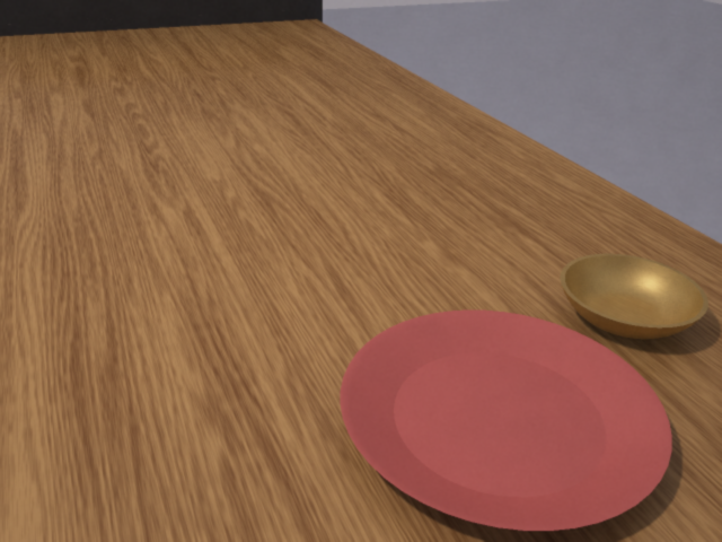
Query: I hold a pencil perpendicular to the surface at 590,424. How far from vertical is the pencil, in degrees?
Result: 0°
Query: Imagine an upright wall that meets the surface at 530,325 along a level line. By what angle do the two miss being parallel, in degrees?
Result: 66°
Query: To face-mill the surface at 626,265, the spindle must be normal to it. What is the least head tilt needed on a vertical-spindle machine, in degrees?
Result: 61°
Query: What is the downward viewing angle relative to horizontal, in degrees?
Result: 30°
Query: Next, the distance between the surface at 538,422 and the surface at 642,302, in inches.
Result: 6.1 in
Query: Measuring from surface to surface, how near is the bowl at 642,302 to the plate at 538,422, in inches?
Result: 0.6 in
